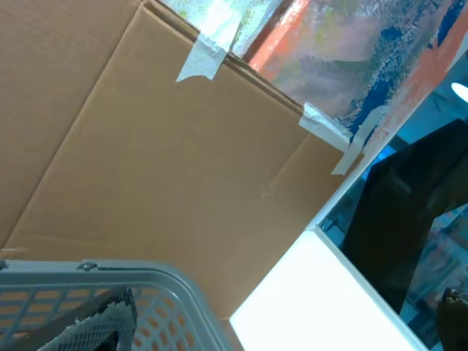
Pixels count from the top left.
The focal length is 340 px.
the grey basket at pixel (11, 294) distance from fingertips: 43.8cm
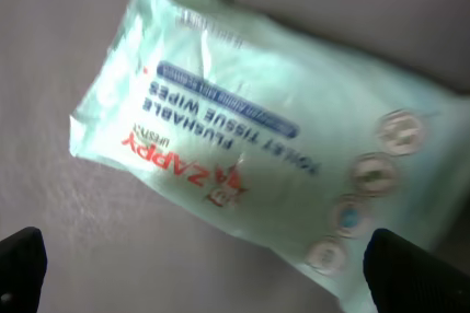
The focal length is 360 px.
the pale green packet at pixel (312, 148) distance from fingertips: 4.5cm
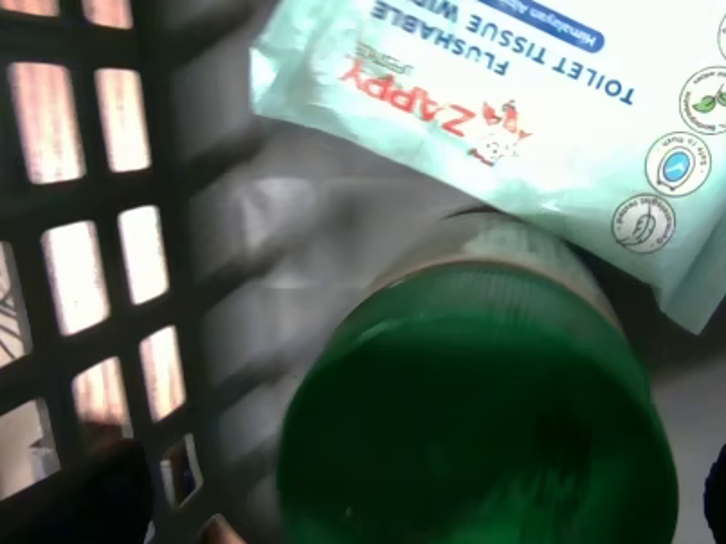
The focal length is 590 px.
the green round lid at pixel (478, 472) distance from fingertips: 1.0cm
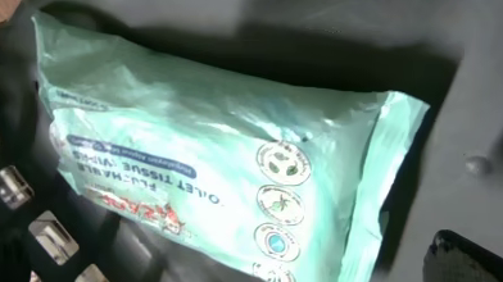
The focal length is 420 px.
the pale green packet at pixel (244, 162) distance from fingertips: 2.7cm
